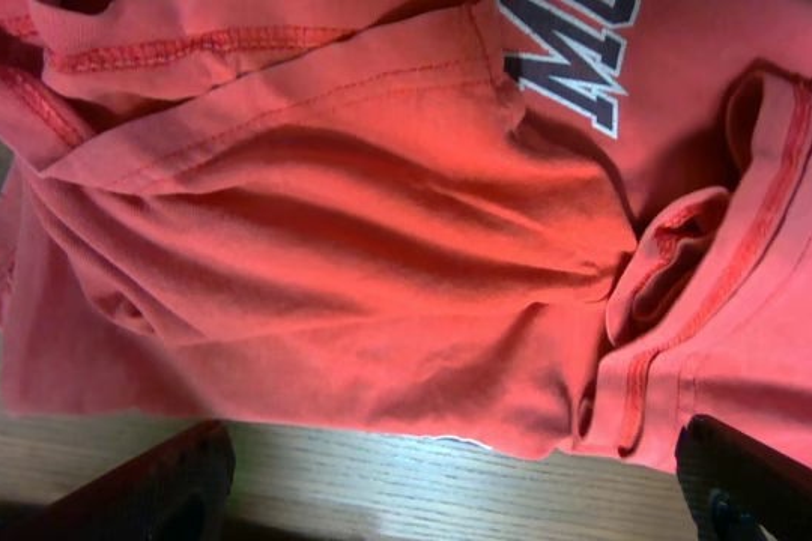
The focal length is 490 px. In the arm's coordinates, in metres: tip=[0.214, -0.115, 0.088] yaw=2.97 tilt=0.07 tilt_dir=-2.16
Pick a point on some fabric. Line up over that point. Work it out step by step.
Fabric: pixel (304, 238)
Where the gripper would land: (446, 280)
Error right in the image ≈ -0.047 m
Error up in the image ≈ 0.014 m
Image right, in the arm's axes = (cos(yaw), sin(yaw)) = (cos(2.97), sin(2.97)) = (-0.985, 0.171)
Image up, in the arm's axes = (-sin(yaw), cos(yaw)) = (-0.171, -0.985)
Move = error right * image right + error up * image up = -0.047 * (-0.985, 0.171) + 0.014 * (-0.171, -0.985) = (0.044, -0.022) m
New position = tip + move = (0.214, -0.115) + (0.044, -0.022) = (0.258, -0.137) m
Length of the move = sqrt(0.044^2 + (-0.022)^2) = 0.049 m
Lined up before the move (within 0.02 m)? 0.049 >= 0.02, so no
